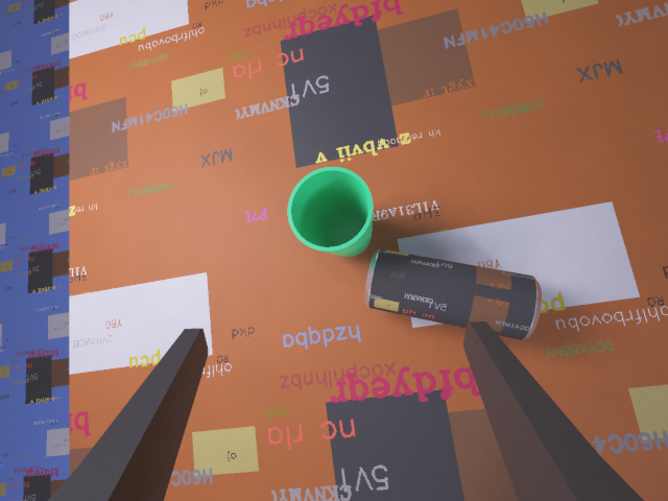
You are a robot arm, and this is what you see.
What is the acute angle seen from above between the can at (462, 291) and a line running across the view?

~12°.

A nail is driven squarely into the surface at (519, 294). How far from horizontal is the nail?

~75°.

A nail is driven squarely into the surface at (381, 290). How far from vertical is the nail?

~25°.

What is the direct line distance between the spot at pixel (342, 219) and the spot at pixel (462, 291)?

~0.137 m.

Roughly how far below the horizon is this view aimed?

~75°.

